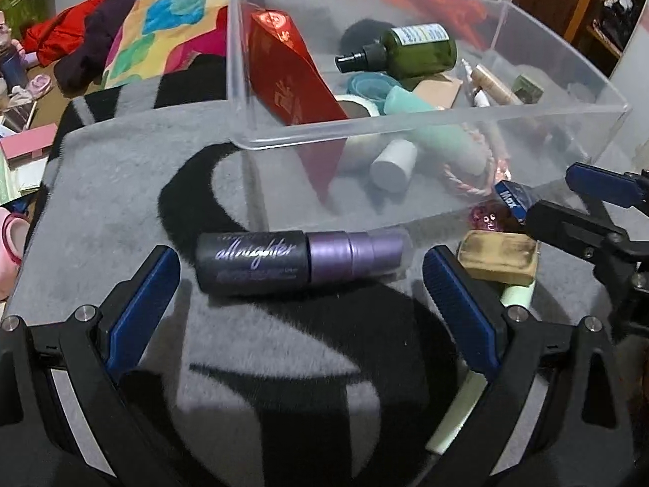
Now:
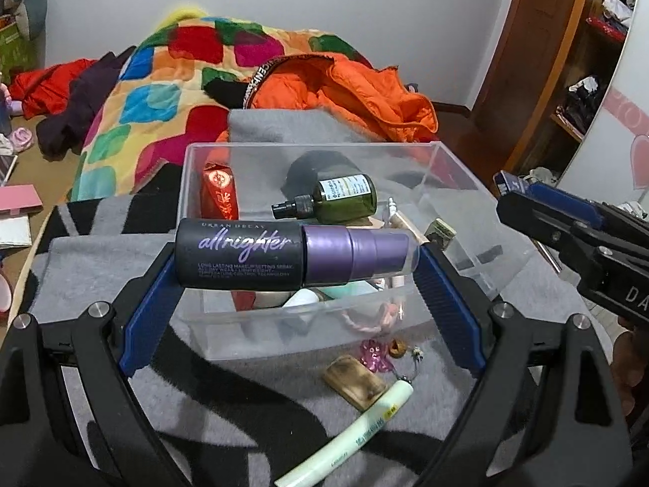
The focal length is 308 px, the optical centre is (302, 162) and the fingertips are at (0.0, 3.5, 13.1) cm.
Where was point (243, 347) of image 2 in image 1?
[322, 222]
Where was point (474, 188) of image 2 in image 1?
[556, 45]
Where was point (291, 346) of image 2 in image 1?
[386, 216]
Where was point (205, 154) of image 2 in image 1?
[252, 0]
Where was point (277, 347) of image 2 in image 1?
[369, 219]
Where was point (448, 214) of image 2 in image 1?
[530, 73]
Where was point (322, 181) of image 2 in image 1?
[393, 28]
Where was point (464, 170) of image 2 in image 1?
[541, 27]
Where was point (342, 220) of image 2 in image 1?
[417, 73]
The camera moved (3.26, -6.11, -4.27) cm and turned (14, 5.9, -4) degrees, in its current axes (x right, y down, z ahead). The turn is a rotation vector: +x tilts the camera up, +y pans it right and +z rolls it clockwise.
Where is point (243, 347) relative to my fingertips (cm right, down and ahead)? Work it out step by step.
Match in image 1: (322, 222)
Lens distortion: too large to triangulate
Depth ≈ 16.1 cm
Right of the camera ≈ -3.6 cm
Down from the camera ≈ 11.3 cm
Offset = (right, down, depth) - fingertips = (-3.6, 11.3, 16.1) - (0.0, 3.5, 13.1) = (-3.6, 7.8, 3.0) cm
Would the fingertips close on that exact spot? no
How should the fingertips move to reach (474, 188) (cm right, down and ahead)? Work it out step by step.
Match in image 1: (556, 45)
Lens distortion: too large to triangulate
Depth ≈ 25.7 cm
Right of the camera ≈ 16.2 cm
Down from the camera ≈ 2.5 cm
Offset = (right, down, depth) - fingertips = (16.2, 2.5, 25.7) - (0.0, 3.5, 13.1) = (16.2, -1.0, 12.6) cm
Would the fingertips close on that exact spot? no
